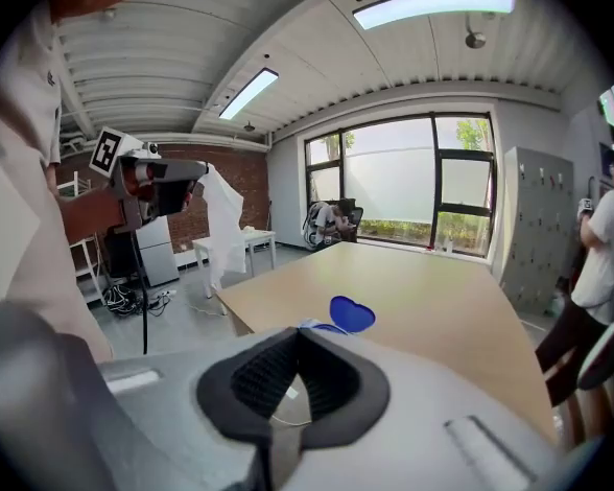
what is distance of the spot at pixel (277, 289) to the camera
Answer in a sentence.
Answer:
From the lens, the spot at pixel (277, 289) is about 59 cm away.
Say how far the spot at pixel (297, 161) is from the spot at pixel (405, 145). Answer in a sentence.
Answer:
The direct distance between the spot at pixel (297, 161) and the spot at pixel (405, 145) works out to 230 cm.
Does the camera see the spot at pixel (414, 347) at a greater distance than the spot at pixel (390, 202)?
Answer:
nope
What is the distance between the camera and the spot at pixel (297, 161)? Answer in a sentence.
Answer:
From the viewpoint of this photo, the spot at pixel (297, 161) is 344 cm away.
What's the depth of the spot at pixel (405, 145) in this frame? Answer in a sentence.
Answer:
The depth of the spot at pixel (405, 145) is 228 cm.
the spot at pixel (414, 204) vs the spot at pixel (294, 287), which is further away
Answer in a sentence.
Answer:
From the camera's viewpoint, the farther of the spot at pixel (414, 204) and the spot at pixel (294, 287) is the spot at pixel (414, 204).
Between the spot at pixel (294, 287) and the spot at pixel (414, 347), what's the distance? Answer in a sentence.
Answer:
distance from the spot at pixel (294, 287) to the spot at pixel (414, 347) is roughly 43 cm
